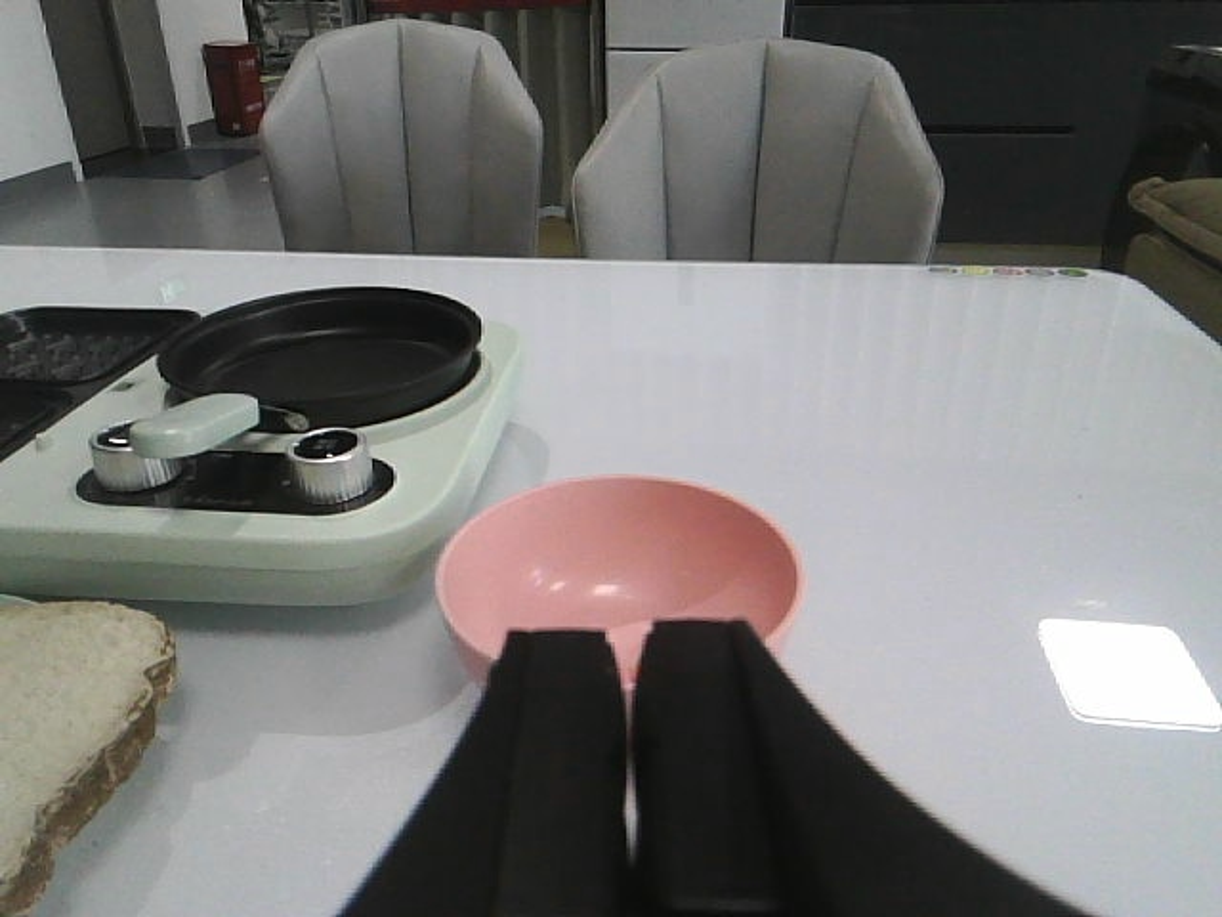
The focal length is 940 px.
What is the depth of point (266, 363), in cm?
52.5
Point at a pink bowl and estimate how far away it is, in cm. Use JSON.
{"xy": [613, 554], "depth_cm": 39.7}
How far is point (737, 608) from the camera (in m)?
0.367
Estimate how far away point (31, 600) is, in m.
0.390
